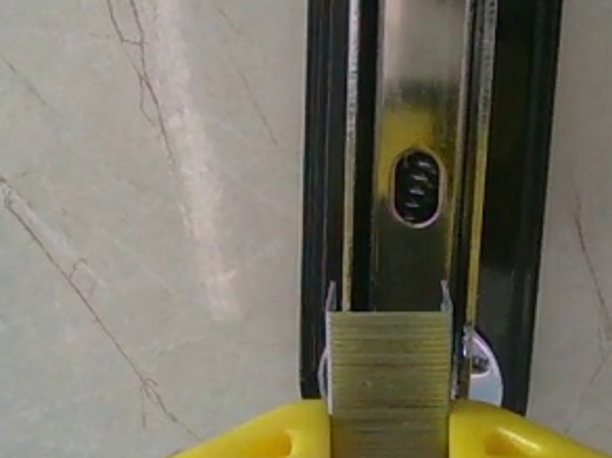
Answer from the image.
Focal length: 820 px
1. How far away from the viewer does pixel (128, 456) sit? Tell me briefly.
16 cm, roughly.
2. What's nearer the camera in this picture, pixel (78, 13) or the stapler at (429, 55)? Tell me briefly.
The stapler at (429, 55) is the nearer one.
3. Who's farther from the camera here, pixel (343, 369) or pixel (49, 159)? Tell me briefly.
The farther one is pixel (49, 159).
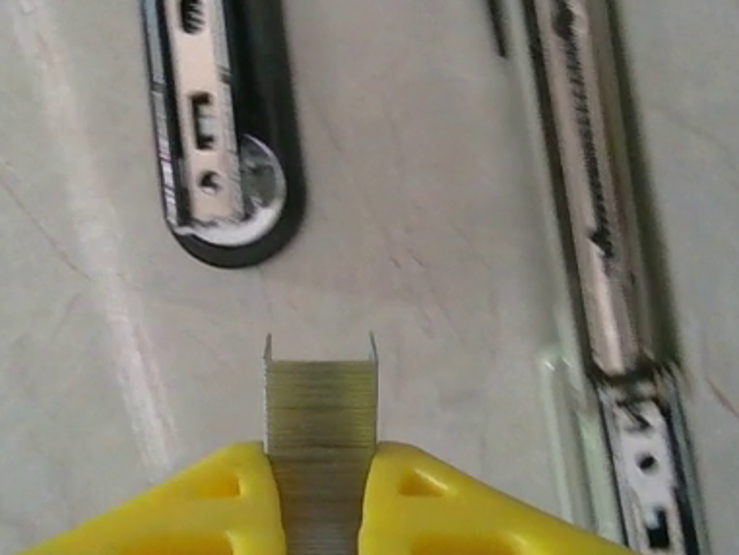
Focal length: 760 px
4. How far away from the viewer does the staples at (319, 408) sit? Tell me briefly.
9 cm, roughly.
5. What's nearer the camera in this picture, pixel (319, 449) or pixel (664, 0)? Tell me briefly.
Pixel (319, 449) is the nearer one.
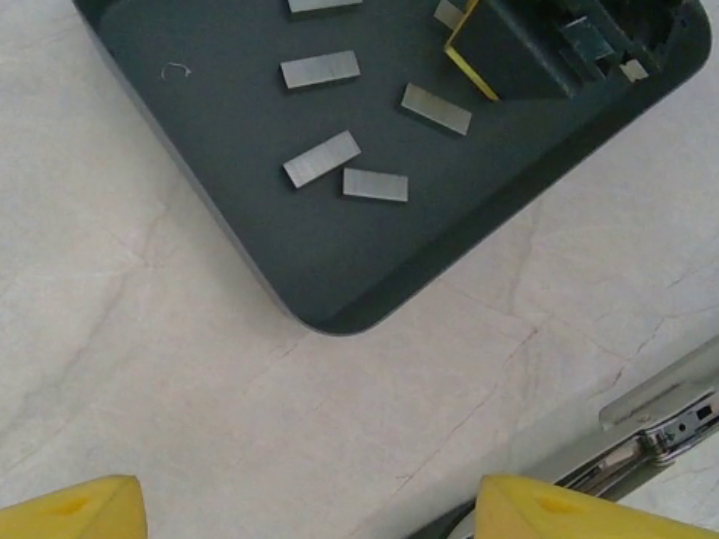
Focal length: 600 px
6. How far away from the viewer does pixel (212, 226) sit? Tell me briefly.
26 cm, roughly.
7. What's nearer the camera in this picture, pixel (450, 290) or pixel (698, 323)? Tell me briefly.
Pixel (450, 290) is the nearer one.
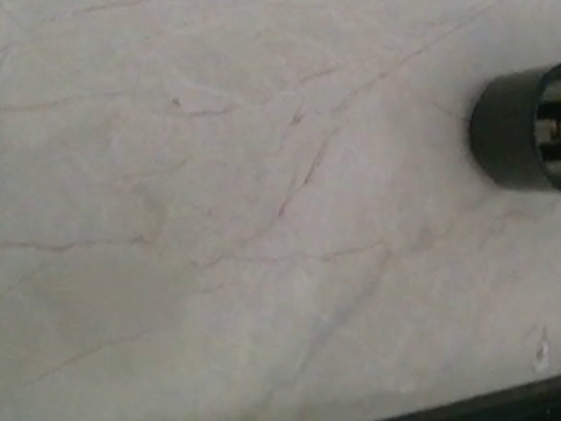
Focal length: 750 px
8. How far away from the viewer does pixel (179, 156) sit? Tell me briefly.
14 cm, roughly.
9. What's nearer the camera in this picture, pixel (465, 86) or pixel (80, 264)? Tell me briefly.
Pixel (80, 264) is the nearer one.
